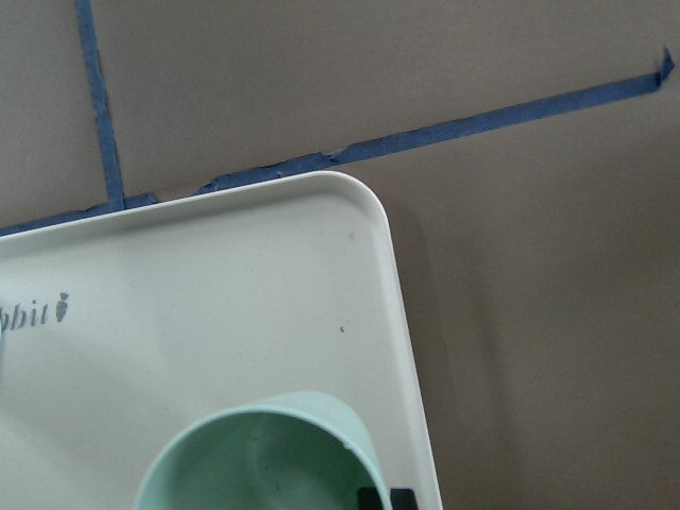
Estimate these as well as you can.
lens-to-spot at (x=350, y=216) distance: 26.6 centimeters
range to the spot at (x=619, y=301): 24.9 centimeters
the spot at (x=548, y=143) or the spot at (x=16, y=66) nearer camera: The spot at (x=548, y=143)
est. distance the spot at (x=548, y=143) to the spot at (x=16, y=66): 31.8 centimeters
